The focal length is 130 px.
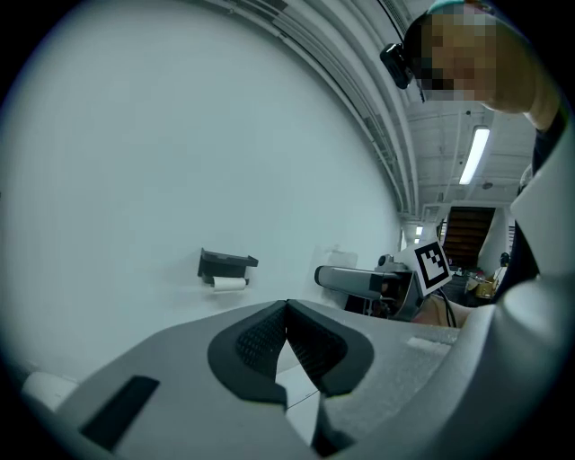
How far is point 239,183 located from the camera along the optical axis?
485 mm

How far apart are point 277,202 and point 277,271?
1.043 feet

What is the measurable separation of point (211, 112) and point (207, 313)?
0.760m

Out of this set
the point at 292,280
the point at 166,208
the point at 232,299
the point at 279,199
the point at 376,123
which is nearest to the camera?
the point at 166,208

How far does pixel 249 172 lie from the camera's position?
0.507 meters

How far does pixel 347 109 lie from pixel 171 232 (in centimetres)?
184.5

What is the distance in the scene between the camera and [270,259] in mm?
587

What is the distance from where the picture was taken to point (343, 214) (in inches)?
39.26

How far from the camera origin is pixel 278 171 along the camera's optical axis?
59.9cm

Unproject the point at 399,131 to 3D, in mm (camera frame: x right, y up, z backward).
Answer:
(1384, 1221, -1166)

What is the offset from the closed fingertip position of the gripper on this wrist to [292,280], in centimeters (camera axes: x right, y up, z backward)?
(1.8, -20.9, -56.6)

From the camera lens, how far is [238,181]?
48.2 centimetres

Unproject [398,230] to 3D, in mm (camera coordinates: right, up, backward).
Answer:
(3197, -10, -3269)

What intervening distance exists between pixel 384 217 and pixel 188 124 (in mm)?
2550

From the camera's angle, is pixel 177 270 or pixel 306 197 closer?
pixel 177 270

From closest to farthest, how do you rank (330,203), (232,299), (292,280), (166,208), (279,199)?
(166,208), (232,299), (279,199), (292,280), (330,203)

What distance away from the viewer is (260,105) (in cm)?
51.0

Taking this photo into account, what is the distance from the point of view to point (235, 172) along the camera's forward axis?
47.3 cm

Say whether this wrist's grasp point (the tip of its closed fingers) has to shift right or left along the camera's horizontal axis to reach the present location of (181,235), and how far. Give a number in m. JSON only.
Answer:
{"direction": "left", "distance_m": 0.342}

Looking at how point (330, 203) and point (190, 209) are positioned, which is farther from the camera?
point (330, 203)

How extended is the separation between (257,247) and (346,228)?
77.3 cm

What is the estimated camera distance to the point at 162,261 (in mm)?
327

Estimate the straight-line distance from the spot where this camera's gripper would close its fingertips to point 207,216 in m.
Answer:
0.427

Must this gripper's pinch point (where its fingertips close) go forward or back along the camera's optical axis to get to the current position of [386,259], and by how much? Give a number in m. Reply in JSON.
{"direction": "forward", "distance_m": 0.084}

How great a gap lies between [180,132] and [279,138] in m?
0.437

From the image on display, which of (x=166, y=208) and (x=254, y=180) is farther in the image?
(x=254, y=180)

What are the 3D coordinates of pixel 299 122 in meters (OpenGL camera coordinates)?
(0.072, 0.635, -0.675)
